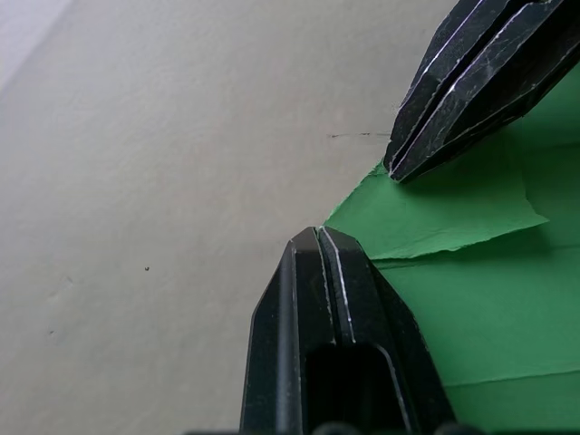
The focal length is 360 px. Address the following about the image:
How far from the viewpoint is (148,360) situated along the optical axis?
9.4 centimetres

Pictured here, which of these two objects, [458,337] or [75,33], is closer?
[458,337]

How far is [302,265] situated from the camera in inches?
2.82

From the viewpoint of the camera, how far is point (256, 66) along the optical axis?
0.139 meters

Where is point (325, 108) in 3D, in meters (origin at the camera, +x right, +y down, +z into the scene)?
(0.012, -0.039, 0.128)

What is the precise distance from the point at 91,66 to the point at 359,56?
0.110m

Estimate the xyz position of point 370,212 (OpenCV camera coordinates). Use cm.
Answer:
(2.3, -0.1, 10.5)

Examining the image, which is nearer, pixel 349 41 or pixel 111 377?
pixel 111 377

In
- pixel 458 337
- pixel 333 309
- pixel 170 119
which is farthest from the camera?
pixel 170 119

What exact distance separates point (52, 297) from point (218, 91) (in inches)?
3.51

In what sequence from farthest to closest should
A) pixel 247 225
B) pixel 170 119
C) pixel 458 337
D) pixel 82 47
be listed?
pixel 82 47 → pixel 170 119 → pixel 247 225 → pixel 458 337

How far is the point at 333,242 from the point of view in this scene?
0.266 feet

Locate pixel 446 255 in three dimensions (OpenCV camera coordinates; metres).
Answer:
(0.042, 0.011, 0.097)

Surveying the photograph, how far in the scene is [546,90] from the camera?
0.085 meters

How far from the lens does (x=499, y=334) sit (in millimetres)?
89

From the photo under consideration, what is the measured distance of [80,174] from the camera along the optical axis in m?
0.123

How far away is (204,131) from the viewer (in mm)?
127

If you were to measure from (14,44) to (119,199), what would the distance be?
0.344 feet

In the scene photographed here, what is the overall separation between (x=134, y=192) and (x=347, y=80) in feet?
0.282

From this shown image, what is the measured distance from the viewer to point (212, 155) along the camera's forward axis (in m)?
0.122

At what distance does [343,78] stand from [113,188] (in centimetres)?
9.1

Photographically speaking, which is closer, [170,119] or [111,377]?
[111,377]

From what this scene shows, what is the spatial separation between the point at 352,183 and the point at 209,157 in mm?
49
